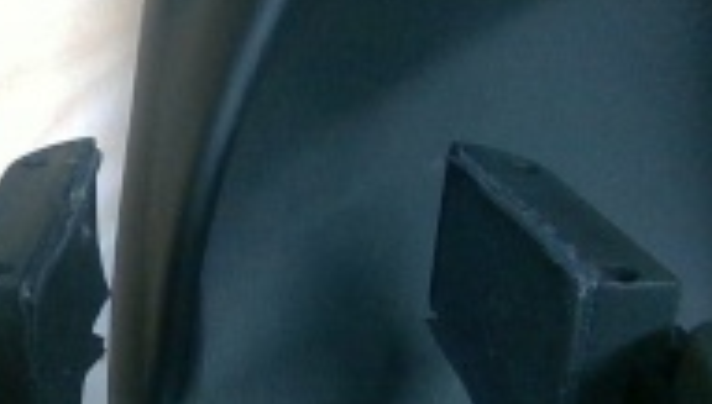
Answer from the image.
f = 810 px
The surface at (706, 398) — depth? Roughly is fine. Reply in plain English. Roughly 7 cm.
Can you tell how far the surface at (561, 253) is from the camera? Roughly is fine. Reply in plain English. I'd estimate 8 cm.
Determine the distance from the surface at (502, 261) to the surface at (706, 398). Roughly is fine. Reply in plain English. It's about 3 cm.
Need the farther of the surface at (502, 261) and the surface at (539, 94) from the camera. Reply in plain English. The surface at (539, 94) is farther.
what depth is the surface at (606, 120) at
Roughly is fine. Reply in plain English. About 18 cm.
